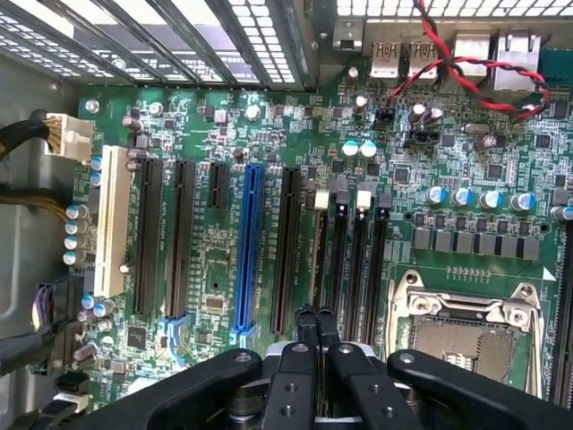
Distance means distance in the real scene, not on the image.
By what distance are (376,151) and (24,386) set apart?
24.4cm

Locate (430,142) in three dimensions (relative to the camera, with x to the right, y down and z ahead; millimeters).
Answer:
(71, -38, 173)

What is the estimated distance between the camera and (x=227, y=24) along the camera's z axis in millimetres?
125

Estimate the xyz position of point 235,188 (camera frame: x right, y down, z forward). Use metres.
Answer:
(-0.029, -0.017, 0.199)

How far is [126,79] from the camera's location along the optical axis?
19.9cm

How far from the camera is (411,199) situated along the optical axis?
184 millimetres

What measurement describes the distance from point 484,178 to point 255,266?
0.420ft

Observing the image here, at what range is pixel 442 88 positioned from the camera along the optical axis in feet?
0.57

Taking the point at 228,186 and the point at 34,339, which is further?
the point at 228,186

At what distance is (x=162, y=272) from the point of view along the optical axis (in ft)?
0.68

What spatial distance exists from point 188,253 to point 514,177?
0.18 m

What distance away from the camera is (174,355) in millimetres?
191

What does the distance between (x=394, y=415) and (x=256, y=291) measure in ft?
0.43

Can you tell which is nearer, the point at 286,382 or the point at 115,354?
the point at 286,382

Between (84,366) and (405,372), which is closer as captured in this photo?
(405,372)

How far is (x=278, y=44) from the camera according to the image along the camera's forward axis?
13.7 centimetres

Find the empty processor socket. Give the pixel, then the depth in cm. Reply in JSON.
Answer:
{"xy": [465, 336], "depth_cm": 17.9}

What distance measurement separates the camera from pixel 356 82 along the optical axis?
186 mm
